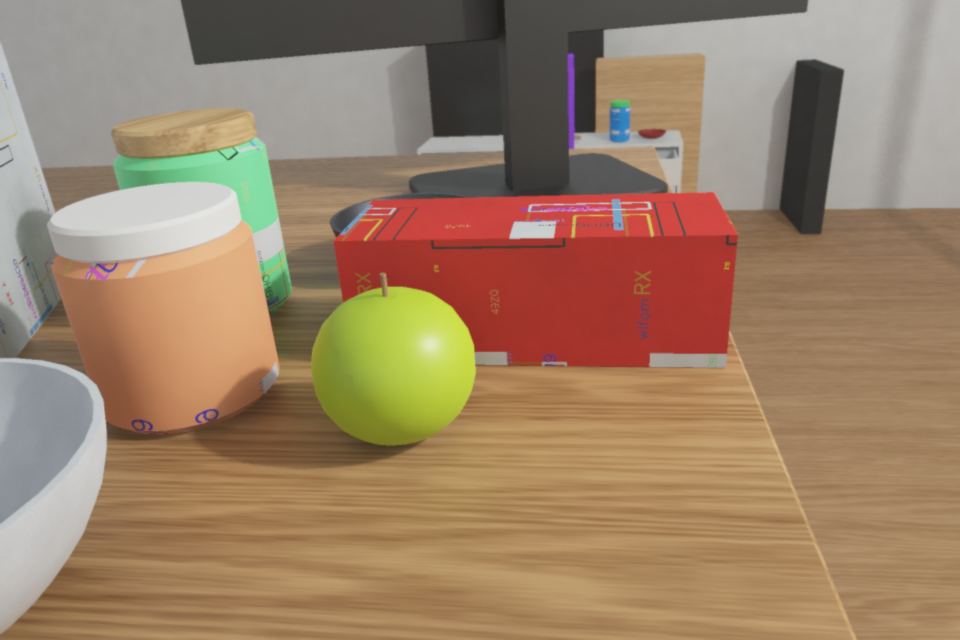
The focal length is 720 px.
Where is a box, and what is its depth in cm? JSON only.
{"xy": [560, 274], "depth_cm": 35.7}
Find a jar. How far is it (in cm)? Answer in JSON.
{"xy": [165, 304], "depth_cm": 31.3}
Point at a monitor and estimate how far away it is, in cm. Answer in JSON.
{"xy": [521, 63], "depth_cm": 62.0}
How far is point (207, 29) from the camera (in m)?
0.574
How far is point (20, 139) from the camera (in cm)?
48.6
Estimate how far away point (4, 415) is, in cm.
29.3
